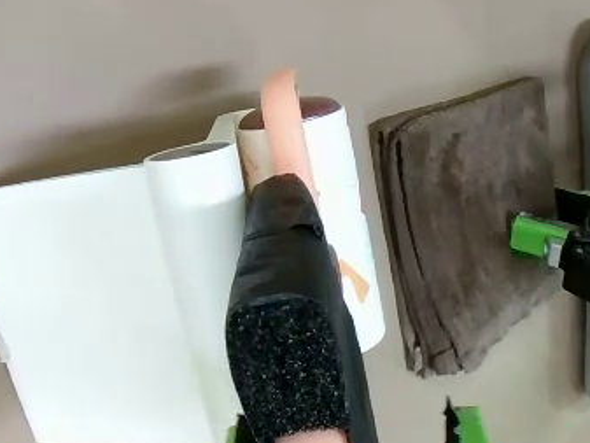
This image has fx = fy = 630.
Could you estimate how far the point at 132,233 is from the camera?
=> 191 mm.
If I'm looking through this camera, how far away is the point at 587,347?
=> Around 522 mm.
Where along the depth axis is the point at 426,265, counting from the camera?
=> About 357 mm.
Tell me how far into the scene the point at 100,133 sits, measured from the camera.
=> Close to 241 mm.
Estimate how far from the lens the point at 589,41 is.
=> Roughly 478 mm from the viewpoint.
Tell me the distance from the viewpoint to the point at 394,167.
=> 333 mm or so.
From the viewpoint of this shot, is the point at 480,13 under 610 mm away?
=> Yes.
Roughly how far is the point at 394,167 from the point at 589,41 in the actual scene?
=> Close to 271 mm.
